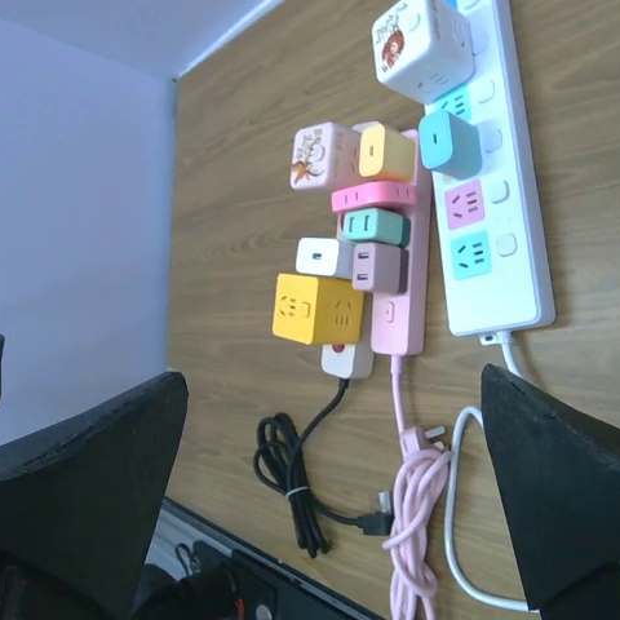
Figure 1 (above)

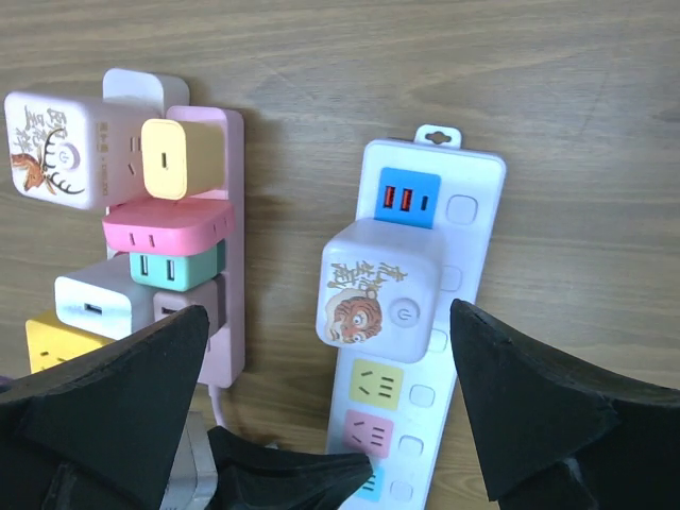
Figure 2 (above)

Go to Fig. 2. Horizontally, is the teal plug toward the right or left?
left
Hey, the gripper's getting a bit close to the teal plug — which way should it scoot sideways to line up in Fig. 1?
right
